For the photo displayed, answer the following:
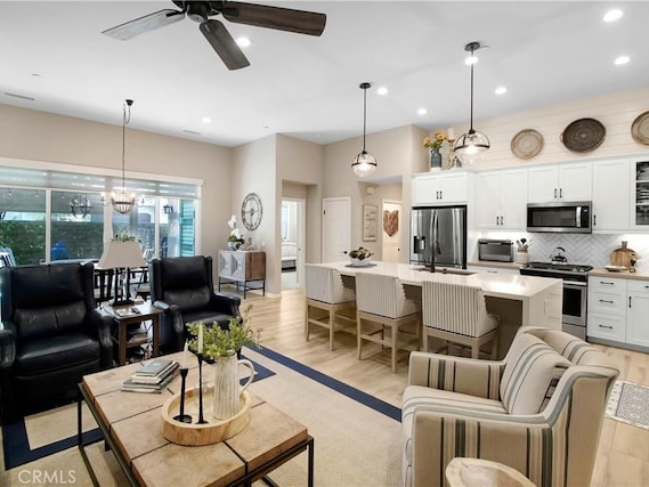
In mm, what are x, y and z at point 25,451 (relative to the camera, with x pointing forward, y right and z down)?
(2113, -1885, 1309)

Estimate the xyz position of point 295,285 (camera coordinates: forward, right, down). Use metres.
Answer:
(8.26, -0.69, 1.02)

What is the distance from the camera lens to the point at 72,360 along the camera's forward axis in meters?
2.68

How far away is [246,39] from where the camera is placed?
3.34 metres

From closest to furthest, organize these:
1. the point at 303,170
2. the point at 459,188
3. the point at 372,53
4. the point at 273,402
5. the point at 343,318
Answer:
the point at 273,402, the point at 372,53, the point at 343,318, the point at 459,188, the point at 303,170

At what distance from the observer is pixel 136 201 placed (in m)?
6.70

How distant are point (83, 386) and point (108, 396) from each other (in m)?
0.33

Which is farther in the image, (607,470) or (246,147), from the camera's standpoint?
(246,147)

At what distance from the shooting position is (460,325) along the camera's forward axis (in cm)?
289

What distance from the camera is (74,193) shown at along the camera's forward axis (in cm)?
599

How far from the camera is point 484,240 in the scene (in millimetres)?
5544

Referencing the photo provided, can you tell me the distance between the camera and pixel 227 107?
5.31 m

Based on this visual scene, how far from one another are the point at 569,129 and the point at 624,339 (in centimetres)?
287

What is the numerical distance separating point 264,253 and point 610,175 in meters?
5.63

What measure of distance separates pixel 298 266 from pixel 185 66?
4911mm

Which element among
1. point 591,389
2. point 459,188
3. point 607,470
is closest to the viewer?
point 591,389

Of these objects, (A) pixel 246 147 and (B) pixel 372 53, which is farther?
(A) pixel 246 147

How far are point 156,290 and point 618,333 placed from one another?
545 centimetres

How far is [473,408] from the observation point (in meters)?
1.75

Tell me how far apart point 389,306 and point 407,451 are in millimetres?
1865

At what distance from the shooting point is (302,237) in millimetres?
7970

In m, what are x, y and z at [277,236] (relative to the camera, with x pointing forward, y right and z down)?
(6.90, -0.95, -0.14)

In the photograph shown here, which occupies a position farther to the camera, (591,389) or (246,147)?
(246,147)
